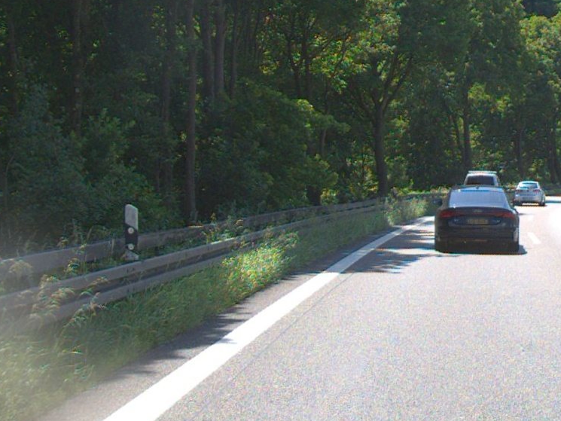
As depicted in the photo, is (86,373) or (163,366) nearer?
(86,373)

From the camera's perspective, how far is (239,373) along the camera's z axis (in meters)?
9.84

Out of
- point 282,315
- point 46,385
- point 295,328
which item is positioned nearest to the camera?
point 46,385

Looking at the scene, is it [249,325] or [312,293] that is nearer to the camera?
[249,325]

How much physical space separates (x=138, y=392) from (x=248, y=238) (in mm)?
10489

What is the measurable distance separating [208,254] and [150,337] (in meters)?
4.96

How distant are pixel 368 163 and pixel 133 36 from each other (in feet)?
130

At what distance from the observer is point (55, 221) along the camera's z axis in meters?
16.0

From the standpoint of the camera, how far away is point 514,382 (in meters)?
9.06

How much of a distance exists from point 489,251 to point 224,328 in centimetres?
1432

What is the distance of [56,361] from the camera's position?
8945 millimetres

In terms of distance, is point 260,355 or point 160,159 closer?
point 260,355

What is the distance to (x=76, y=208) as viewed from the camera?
15.9 m

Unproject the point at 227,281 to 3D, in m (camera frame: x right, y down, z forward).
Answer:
(-0.65, 0.83, 15.34)

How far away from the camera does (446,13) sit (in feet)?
198

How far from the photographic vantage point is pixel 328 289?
56.3 ft

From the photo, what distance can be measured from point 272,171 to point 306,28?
16.0 m

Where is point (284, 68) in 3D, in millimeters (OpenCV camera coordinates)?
(174, -5946, 53991)

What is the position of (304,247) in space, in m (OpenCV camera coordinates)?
(0.43, 0.63, 22.06)

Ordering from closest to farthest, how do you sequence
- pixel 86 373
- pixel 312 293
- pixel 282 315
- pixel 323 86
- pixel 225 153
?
pixel 86 373, pixel 282 315, pixel 312 293, pixel 225 153, pixel 323 86

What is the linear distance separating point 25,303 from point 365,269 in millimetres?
11932

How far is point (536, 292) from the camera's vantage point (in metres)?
16.4

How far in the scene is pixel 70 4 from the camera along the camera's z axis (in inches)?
1263
